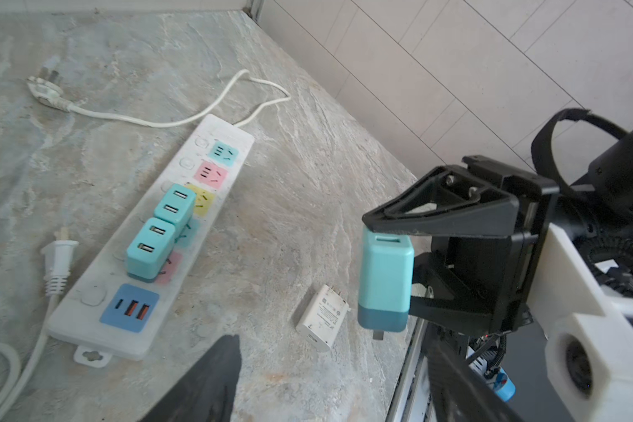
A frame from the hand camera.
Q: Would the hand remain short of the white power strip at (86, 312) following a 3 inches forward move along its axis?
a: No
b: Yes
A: b
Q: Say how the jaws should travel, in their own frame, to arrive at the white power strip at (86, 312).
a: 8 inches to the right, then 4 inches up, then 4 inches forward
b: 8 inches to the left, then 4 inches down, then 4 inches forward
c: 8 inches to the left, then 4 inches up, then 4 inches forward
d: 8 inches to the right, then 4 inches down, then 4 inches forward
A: b
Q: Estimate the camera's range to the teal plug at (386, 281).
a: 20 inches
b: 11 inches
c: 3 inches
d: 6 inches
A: d
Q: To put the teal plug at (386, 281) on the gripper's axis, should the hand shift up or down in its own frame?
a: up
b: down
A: b
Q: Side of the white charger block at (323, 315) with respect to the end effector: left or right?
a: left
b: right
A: a
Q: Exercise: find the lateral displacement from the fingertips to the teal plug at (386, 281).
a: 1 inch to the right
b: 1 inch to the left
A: a
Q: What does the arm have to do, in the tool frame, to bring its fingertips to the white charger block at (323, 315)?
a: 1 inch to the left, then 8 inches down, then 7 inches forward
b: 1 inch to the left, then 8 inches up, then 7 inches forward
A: a
